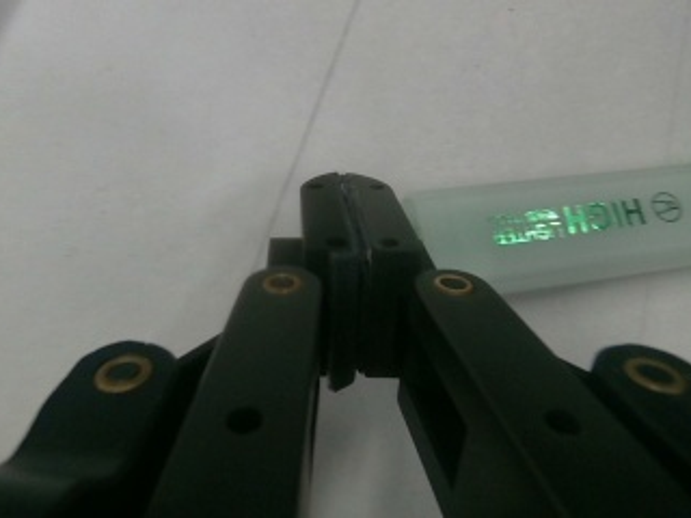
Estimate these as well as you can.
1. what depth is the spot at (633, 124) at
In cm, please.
13.3
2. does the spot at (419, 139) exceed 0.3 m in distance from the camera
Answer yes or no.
No
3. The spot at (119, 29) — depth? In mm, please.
119
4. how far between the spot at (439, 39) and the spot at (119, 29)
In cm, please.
8.6
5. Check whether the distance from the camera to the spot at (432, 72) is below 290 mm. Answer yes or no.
Yes
